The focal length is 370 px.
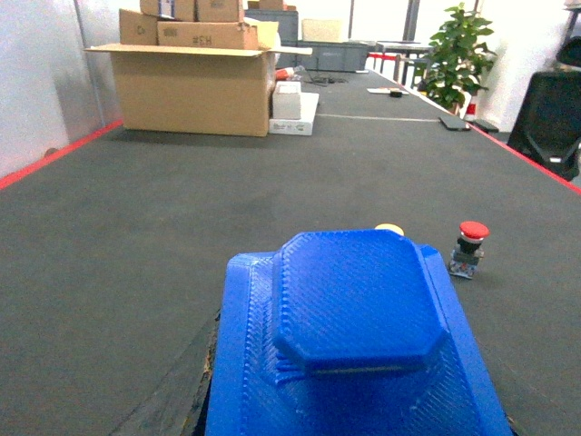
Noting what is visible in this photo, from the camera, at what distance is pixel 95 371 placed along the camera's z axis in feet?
1.253

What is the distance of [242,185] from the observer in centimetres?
81.5

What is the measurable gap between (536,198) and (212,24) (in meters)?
0.952

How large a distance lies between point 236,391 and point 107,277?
1.710 ft

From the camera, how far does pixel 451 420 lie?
62 mm

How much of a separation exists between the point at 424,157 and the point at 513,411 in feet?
3.489

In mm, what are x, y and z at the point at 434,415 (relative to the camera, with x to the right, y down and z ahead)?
(23, 33, 63)

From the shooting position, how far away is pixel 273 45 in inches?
50.11

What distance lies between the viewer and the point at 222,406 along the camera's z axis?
0.062 meters

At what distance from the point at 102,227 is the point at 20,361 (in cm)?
28.8

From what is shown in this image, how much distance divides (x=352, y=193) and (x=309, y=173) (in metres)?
0.145

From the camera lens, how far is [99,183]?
2.621 ft

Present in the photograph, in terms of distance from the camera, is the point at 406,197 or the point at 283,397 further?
the point at 406,197

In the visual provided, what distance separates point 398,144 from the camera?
45.37 inches

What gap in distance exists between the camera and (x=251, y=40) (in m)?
1.119

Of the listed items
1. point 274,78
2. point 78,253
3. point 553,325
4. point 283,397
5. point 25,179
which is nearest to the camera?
point 283,397

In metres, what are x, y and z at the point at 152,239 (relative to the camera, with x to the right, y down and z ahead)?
(-0.242, 0.021, 0.605)

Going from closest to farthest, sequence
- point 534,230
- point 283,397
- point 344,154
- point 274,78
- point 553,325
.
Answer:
point 283,397 < point 553,325 < point 534,230 < point 344,154 < point 274,78

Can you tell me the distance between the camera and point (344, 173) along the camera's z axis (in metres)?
0.916

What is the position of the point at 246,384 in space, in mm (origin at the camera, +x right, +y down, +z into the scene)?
(-9, 28, 65)

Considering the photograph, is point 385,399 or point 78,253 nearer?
point 385,399

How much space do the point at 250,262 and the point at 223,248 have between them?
518mm

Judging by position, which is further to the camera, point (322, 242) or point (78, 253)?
point (78, 253)
